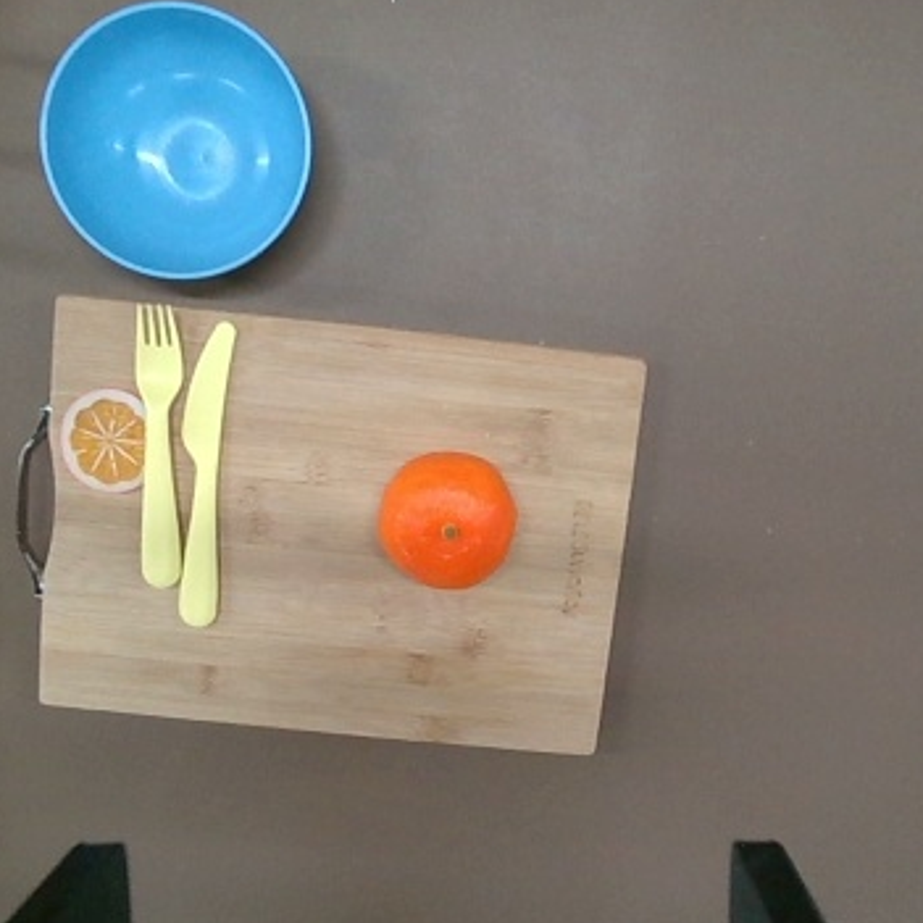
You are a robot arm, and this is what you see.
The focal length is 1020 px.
Operator: Would the hand remain short of the orange located at <450, 514> following a 200 mm forward move along its axis?
a. Yes
b. No
Robot: a.
Operator: In the wrist cam view, is the orange located at <450, 514> up or down from where the gripper points, and by how much? Use millimetres.
Robot: Up: 13 mm.
